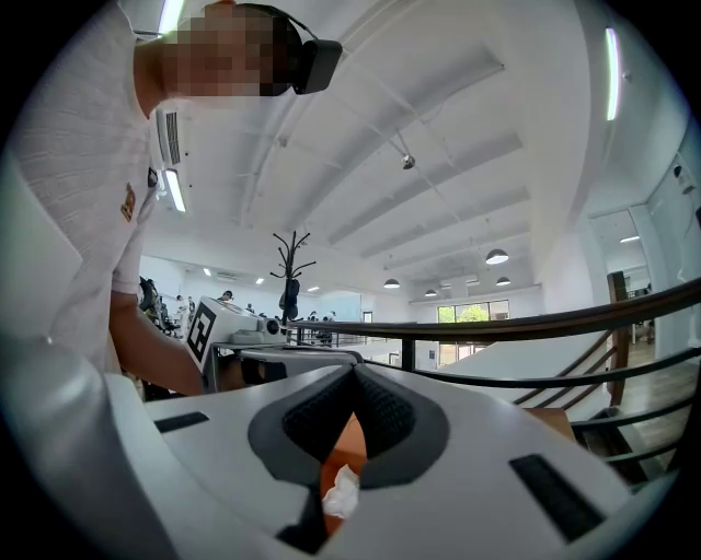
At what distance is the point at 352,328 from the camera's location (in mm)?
1134

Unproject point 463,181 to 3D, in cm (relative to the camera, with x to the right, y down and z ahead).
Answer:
(258.3, -227.0, 306.4)

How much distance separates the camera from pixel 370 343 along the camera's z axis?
576.5 centimetres

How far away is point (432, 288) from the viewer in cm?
679.2

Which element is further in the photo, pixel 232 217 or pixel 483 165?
pixel 232 217

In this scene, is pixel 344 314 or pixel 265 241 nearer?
pixel 265 241

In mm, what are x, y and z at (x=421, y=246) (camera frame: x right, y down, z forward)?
(2520, -1188, 5706)

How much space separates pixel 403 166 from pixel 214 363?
2.81m

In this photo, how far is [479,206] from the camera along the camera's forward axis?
12.137ft

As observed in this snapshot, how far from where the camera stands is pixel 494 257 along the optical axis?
320.2cm

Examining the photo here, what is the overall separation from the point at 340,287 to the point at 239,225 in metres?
4.04

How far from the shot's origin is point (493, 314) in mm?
5545

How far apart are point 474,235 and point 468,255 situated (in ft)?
3.36

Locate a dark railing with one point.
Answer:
(527,327)

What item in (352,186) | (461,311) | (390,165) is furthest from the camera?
(461,311)

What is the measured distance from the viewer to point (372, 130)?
2294 mm

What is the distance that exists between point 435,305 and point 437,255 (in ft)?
7.35

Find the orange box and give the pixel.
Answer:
(348, 438)

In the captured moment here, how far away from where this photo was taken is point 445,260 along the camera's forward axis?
19.759 feet
